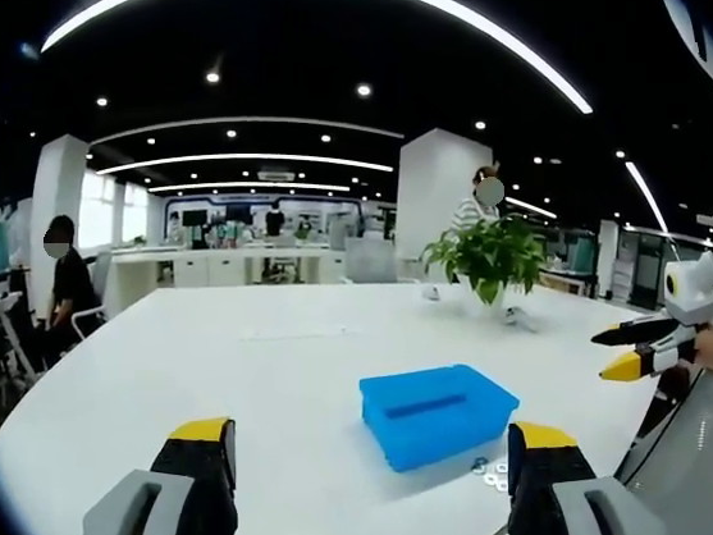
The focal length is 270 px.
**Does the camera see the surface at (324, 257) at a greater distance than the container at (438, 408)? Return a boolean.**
True

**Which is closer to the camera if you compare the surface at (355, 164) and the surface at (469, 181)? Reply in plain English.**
Closer: the surface at (469, 181)

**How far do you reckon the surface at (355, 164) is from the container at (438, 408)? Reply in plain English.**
That's roughly 4.87 m.

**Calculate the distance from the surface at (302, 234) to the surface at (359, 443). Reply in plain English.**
My estimate is 4.88 m.

